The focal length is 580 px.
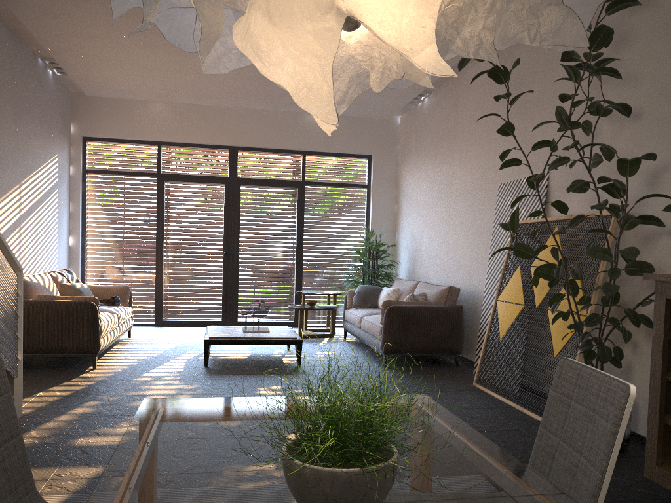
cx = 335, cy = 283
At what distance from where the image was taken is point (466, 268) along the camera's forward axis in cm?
687

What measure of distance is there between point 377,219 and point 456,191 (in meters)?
2.58

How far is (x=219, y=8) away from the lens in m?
0.95

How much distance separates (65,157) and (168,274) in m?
2.27

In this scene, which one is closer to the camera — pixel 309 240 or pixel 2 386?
pixel 2 386

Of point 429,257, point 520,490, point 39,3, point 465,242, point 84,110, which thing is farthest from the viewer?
point 84,110

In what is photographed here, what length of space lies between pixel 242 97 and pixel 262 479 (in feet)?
25.3

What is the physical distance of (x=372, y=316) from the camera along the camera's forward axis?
7.22 m

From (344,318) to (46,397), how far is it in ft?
14.8

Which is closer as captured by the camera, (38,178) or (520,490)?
(520,490)

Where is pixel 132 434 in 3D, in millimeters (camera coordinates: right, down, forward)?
(-549, 409, 1570)

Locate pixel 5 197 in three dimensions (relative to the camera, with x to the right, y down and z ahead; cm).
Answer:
(-353, -92, 621)

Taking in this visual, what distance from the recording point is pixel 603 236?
4.41m

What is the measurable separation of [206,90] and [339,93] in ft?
23.6

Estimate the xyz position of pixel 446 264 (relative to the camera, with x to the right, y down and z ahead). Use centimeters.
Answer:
(144, -24, 751)

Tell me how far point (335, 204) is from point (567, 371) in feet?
26.7

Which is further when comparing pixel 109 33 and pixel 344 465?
pixel 109 33

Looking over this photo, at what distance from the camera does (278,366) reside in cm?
626

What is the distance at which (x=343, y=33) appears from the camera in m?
1.26

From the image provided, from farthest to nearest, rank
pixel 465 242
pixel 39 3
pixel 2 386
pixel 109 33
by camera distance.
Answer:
pixel 465 242 > pixel 109 33 > pixel 39 3 > pixel 2 386

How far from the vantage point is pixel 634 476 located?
10.9ft

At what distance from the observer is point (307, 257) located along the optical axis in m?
9.68

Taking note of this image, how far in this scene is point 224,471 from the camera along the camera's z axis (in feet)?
4.36
